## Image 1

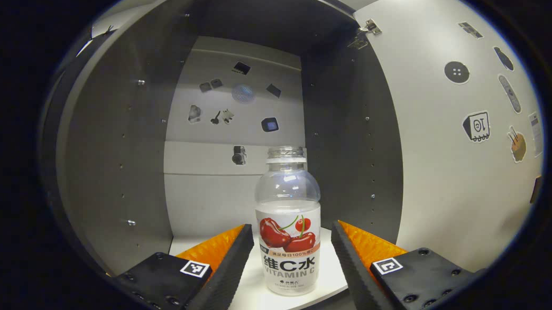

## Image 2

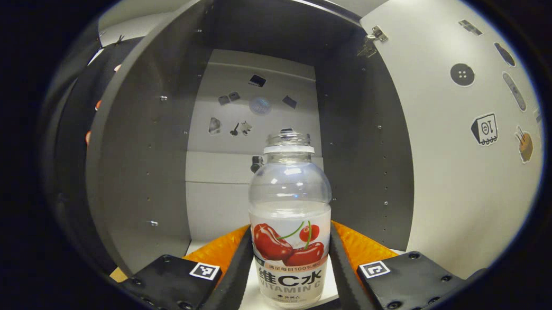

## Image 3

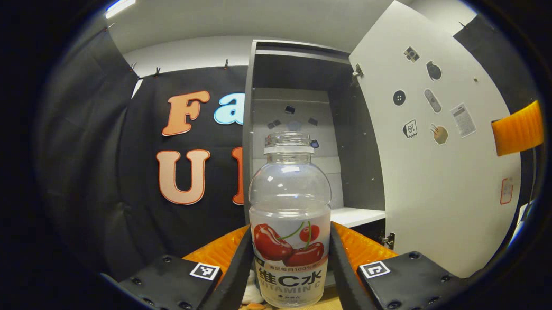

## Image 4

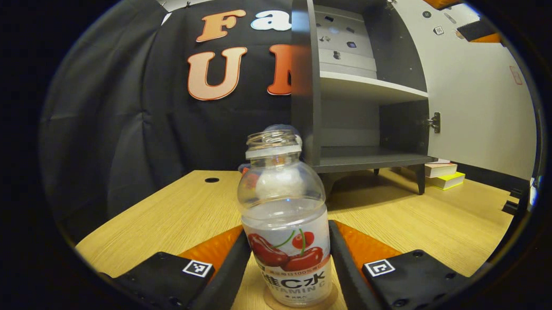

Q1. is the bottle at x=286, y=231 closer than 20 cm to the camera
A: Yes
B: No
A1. A

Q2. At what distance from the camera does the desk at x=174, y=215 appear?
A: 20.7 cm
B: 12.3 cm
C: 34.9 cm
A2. C

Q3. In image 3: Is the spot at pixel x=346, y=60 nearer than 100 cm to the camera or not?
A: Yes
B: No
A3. A

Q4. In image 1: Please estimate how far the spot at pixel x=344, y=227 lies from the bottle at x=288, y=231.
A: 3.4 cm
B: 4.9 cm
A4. B

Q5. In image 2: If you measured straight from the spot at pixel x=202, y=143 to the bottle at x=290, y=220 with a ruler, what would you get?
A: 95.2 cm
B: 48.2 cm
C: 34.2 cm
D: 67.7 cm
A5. C

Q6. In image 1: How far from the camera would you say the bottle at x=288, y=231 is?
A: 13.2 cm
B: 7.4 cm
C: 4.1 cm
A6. A

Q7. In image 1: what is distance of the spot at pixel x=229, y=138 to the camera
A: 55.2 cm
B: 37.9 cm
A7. B

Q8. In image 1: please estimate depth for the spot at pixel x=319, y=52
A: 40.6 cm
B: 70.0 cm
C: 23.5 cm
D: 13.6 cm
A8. A

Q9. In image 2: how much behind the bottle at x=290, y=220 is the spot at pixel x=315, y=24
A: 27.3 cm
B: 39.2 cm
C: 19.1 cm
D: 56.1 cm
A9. C

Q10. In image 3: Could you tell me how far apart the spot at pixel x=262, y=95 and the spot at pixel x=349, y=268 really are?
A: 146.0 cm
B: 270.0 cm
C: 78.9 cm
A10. C

